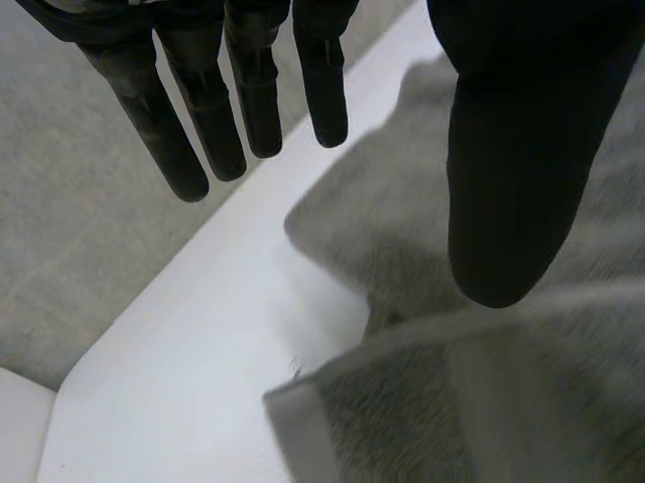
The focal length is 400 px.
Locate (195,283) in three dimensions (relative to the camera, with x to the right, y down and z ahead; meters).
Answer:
(-0.169, 0.051, 0.519)

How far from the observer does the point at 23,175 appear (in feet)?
1.697

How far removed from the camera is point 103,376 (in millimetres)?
499

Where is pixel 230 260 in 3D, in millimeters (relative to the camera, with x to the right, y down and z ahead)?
(-118, 19, 503)

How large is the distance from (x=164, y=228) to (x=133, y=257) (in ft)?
0.206

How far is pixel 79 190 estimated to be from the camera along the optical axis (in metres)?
0.549

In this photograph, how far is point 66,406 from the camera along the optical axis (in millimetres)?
510

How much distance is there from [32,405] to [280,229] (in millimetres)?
408

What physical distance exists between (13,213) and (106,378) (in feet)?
0.837

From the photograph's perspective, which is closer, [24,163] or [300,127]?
[24,163]

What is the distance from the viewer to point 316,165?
532mm

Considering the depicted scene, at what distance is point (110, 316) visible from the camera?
0.606m

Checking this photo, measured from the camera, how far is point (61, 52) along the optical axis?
0.505 meters

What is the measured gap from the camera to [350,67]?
0.687 metres

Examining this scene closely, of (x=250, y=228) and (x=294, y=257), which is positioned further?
(x=250, y=228)

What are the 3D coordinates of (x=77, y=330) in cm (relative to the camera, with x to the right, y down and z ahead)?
(-37.0, 12.9, 59.0)

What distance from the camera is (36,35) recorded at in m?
0.489

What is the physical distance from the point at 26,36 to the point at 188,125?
211 millimetres

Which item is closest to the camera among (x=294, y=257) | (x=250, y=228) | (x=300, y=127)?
(x=294, y=257)

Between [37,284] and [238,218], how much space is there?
0.297 metres

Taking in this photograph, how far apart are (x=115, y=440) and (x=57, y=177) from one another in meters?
0.358

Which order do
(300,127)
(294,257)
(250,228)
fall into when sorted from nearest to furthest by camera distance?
(294,257) → (250,228) → (300,127)
